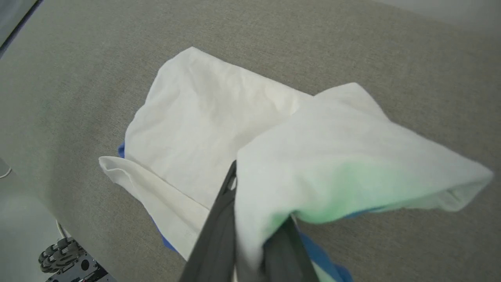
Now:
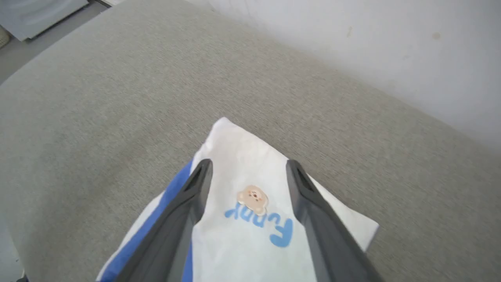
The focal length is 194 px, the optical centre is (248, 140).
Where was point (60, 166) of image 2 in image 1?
[52, 125]
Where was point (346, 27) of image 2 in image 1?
out of view
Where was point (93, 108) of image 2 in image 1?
[64, 71]
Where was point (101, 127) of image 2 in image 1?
[75, 84]
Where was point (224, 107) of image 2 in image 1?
[170, 36]
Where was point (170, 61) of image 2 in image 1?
[118, 12]
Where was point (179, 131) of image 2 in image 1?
[136, 67]
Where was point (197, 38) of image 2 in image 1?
out of view
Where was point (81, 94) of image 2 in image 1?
[51, 65]
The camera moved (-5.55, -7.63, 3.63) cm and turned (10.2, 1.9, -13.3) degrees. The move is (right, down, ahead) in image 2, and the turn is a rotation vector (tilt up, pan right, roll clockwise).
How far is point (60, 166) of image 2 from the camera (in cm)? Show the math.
Match in image 1: (52, 125)
Lens distortion: too large to triangulate
Estimated depth ≈ 24.1 cm
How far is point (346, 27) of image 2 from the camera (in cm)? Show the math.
Match in image 1: out of view, so can't triangulate
Estimated depth ≈ 34.8 cm
